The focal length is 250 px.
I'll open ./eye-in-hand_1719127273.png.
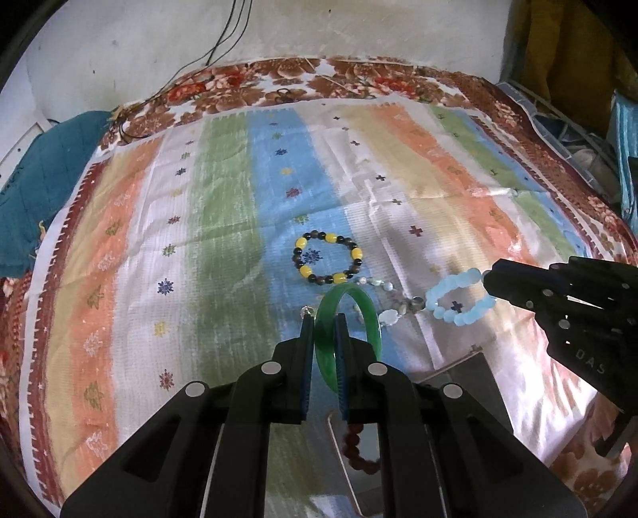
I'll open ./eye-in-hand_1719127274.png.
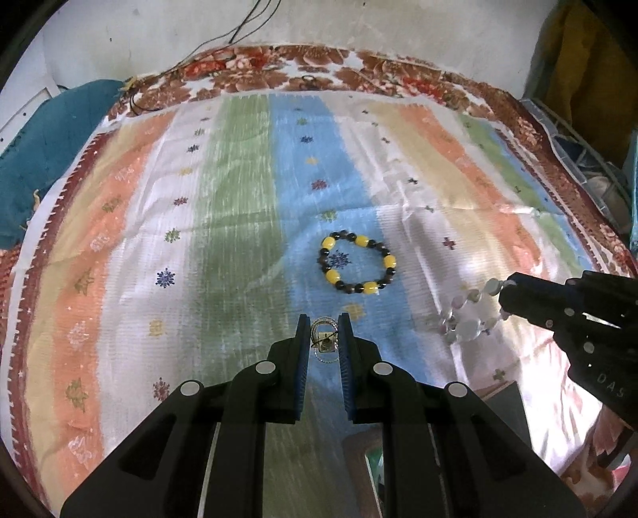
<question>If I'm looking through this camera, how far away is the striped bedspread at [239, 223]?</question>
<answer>roughly 26.9 cm</answer>
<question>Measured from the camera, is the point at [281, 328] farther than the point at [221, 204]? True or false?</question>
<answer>false</answer>
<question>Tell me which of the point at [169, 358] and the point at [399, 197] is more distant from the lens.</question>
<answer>the point at [399, 197]</answer>
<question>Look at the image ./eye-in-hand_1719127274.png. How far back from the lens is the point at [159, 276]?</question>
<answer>roughly 21.9 cm</answer>
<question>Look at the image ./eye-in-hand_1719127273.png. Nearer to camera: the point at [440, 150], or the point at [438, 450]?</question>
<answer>the point at [438, 450]</answer>
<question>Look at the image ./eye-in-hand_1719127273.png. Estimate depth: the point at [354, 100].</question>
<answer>roughly 57.4 cm</answer>
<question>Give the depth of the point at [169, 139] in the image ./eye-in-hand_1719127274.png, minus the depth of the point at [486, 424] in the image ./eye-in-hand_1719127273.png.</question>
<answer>29.7 cm</answer>
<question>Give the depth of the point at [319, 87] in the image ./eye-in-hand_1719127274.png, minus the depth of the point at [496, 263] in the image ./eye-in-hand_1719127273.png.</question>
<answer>37.7 cm</answer>
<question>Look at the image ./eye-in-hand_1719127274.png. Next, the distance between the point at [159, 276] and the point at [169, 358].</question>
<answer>roughly 9.1 cm</answer>
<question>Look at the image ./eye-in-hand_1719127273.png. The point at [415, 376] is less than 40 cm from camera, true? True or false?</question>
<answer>true</answer>
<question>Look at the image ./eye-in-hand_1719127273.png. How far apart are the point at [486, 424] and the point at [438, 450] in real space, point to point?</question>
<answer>roughly 1.6 cm</answer>
